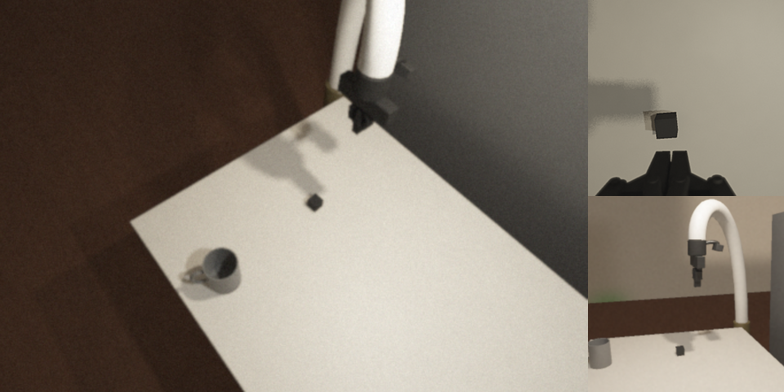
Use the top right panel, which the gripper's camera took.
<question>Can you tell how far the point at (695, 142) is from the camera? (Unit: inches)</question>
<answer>About 17.4 inches.</answer>
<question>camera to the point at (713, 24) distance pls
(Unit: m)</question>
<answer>0.393 metres from the camera.</answer>
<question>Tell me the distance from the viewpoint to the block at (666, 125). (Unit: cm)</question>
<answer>The depth is 40.3 centimetres.</answer>
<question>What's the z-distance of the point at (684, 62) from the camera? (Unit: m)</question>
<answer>Its depth is about 0.408 metres.</answer>
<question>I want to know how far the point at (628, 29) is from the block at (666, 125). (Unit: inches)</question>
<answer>It's about 6.0 inches.</answer>
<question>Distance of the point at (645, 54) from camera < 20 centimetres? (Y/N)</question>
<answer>N</answer>
